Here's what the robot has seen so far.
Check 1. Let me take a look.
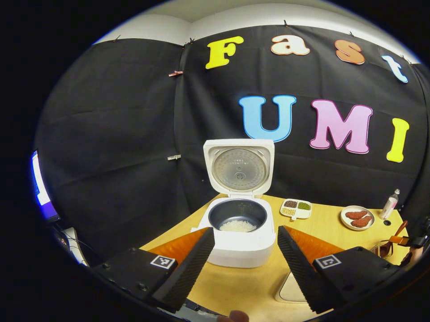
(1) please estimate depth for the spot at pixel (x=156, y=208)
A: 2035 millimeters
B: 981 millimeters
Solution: B
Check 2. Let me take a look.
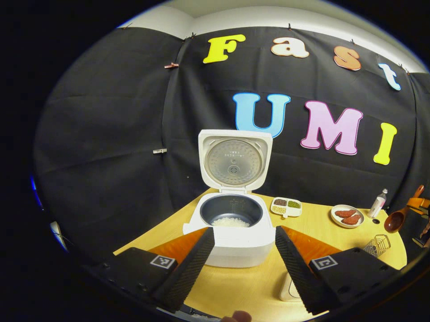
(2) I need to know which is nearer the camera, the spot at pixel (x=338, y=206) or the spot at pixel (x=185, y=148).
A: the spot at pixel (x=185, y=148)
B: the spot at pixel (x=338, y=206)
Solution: B
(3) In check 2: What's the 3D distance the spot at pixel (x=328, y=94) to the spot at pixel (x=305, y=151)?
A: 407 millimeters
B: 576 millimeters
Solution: A
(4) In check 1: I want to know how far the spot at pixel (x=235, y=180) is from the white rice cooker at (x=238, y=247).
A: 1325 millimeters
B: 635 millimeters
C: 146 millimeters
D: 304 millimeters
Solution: D
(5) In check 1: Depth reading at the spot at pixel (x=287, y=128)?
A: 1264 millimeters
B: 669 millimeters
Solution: B
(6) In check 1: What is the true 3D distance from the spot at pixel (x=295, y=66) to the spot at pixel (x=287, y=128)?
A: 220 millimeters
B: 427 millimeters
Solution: B
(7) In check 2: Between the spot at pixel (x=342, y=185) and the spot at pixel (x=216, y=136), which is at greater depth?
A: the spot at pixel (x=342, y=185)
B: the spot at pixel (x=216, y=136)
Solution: A
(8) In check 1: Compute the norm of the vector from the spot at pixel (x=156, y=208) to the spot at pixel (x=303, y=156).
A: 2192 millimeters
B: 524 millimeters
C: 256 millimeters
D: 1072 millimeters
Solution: D
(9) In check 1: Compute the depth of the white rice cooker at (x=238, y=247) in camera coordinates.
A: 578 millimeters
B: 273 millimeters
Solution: B
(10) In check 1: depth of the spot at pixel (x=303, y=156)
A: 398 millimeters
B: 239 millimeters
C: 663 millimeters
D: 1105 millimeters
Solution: C
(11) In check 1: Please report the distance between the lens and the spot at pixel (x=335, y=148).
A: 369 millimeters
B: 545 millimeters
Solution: B
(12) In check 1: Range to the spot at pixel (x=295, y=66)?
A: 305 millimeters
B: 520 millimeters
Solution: B
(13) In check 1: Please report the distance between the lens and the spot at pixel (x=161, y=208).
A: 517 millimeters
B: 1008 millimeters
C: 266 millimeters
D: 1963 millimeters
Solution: B
